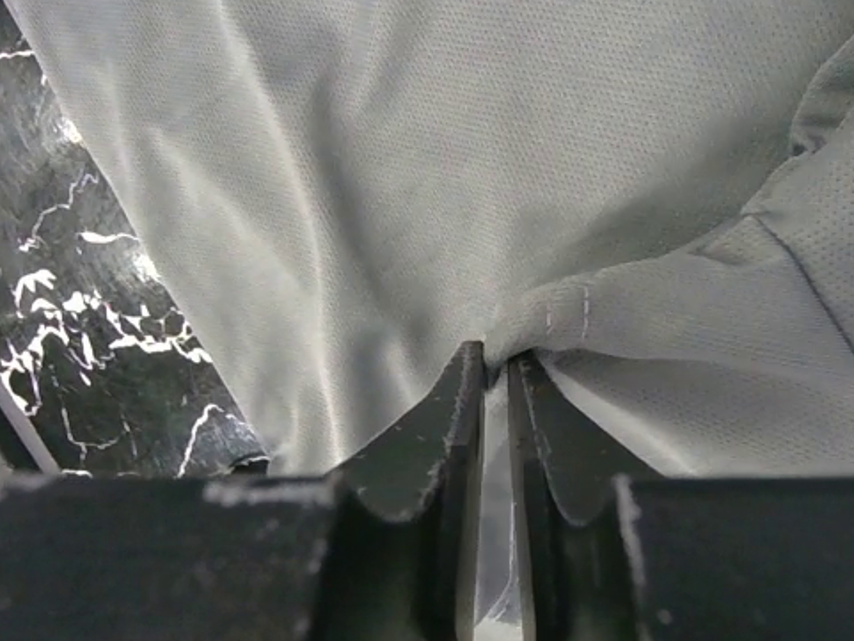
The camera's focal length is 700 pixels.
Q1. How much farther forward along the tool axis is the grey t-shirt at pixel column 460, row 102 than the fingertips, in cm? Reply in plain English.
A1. To be level with the grey t-shirt at pixel column 460, row 102, the gripper must still advance 6 cm.

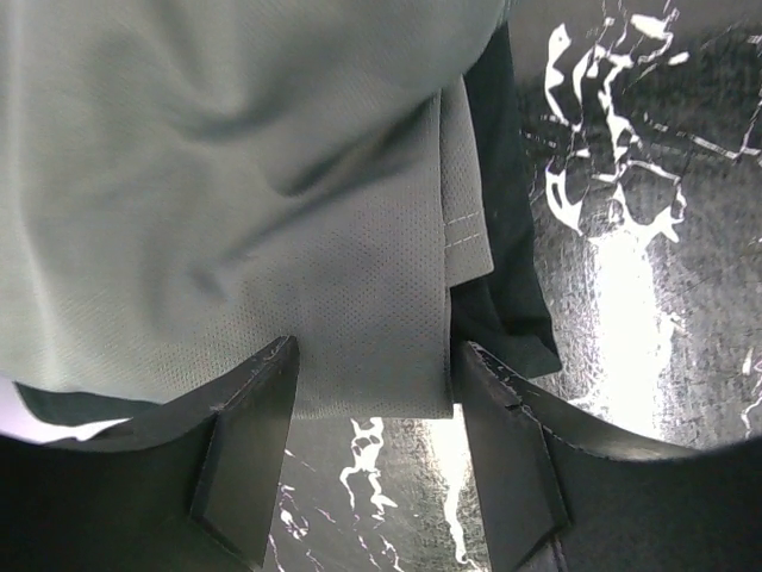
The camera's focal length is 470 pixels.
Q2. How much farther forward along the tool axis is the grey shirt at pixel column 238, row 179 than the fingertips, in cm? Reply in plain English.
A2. To be level with the grey shirt at pixel column 238, row 179, the gripper must still advance 4 cm.

